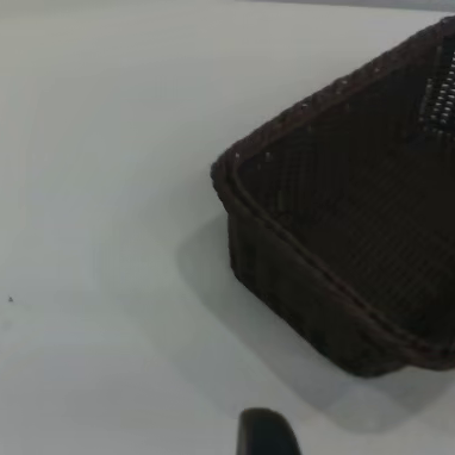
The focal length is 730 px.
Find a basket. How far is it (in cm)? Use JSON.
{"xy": [362, 197], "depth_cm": 57.3}
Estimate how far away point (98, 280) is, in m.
0.533
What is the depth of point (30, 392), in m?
0.480
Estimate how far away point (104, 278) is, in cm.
53.5
